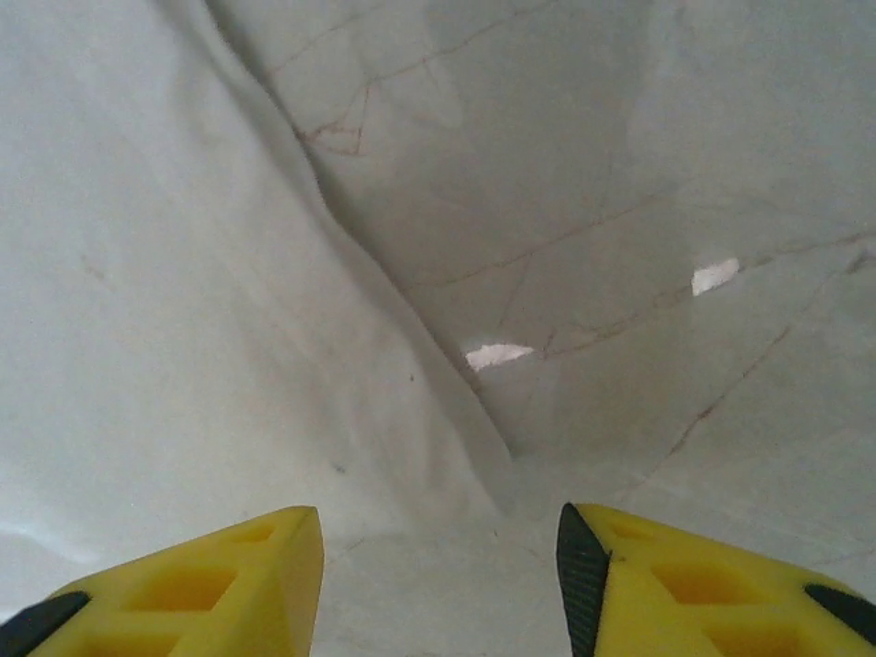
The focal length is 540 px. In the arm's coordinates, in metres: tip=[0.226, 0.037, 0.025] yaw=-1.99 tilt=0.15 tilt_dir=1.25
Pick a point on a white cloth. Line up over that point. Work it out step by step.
White cloth: pixel (214, 366)
Going straight down, the gripper lands at: (452, 464)
Offset right in the picture ≈ -0.047 m
Offset up in the picture ≈ 0.020 m
Picture right, in the arm's axes = (cos(yaw), sin(yaw)) = (cos(-1.99), sin(-1.99)) = (-0.407, -0.913)
Picture up, in the arm's axes = (-sin(yaw), cos(yaw)) = (0.913, -0.407)
Move = offset right × picture right + offset up × picture up = -0.047 × (-0.407, -0.913) + 0.020 × (0.913, -0.407) = (0.037, 0.035) m
Target = tip + move = (0.226, 0.037) + (0.037, 0.035) = (0.263, 0.072) m
Length of the move = √(0.037² + 0.035²) = 0.051 m
Lined up already (within 0.02 m)? 0.051 ≥ 0.02, so no
